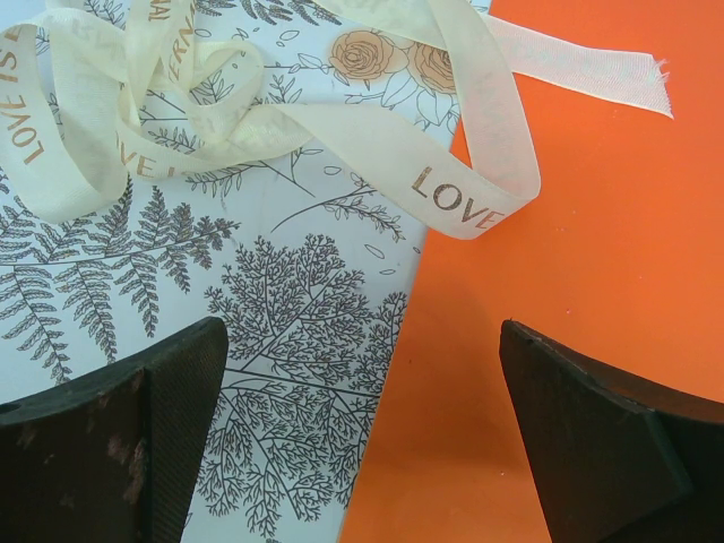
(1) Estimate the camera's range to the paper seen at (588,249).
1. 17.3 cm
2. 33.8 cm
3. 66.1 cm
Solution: 1
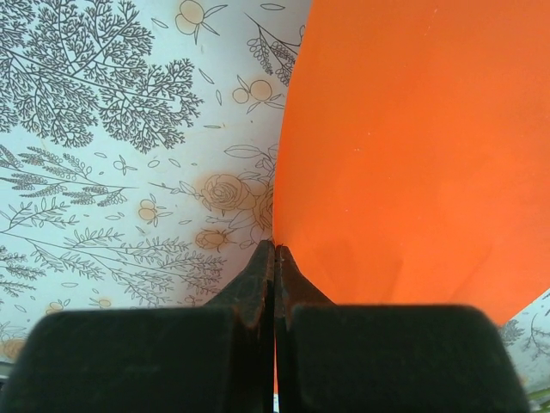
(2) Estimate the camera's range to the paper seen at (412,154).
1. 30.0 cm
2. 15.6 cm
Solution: 2
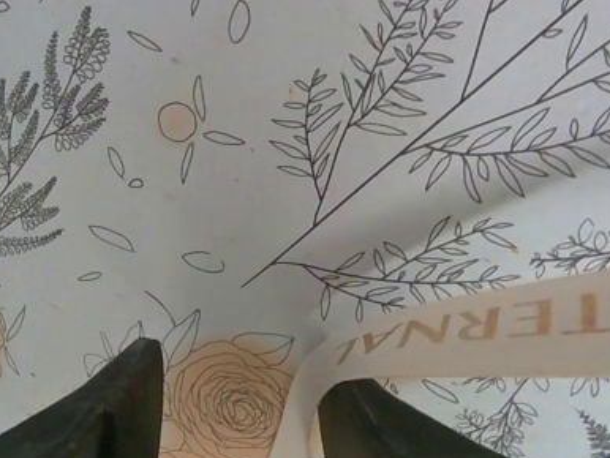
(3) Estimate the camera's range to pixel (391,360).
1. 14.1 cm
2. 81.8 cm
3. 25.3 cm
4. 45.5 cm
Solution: 1
